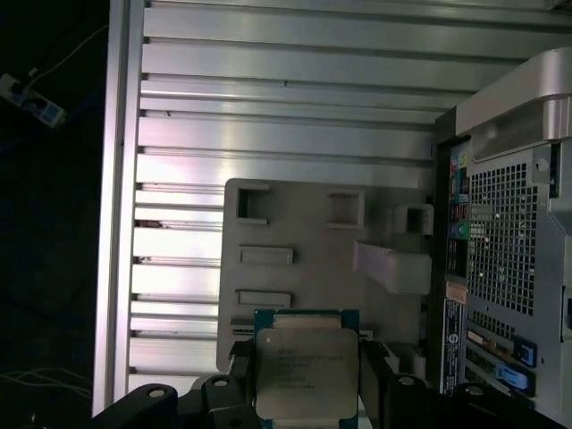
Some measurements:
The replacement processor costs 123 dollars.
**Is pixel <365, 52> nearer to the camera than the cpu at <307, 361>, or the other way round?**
The cpu at <307, 361>.

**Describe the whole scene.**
A gripper with dark fingers holds a square chip with a metal lid above a grey moulded tray. The tray sits on a ridged metal surface, with a metal computer case on the right. The area to the left is dark, with a few pale cables.

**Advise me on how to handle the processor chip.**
Hold it gently by its edges.

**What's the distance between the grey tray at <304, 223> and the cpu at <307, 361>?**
~0.241 m.

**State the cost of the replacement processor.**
123 dollars

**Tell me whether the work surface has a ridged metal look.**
Yes, the surface is made of ridged, silvery metal.

